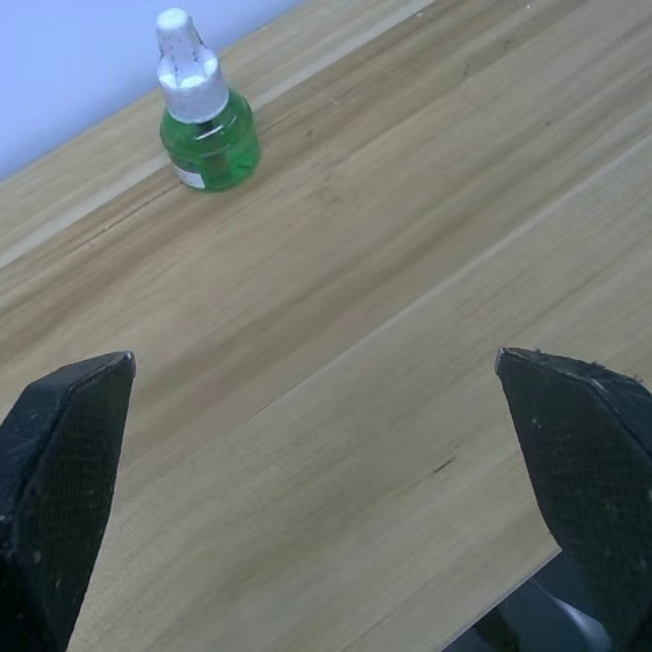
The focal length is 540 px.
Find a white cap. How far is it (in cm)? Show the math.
Position in the image: (190, 75)
Edges: (158, 75), (216, 55)
Span in the image = sqrt((216 - 158)^2 + (75 - 55)^2) = 61 px
Physical span: about 2.6 cm
Depth = focal length * physical span / span in the image = 540 * 2.6 / 61 = 23.0 cm
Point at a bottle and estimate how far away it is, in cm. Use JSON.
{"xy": [207, 129], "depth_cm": 24.1}
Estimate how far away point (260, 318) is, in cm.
24.9
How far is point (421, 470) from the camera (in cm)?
20.9
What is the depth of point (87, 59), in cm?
27.4
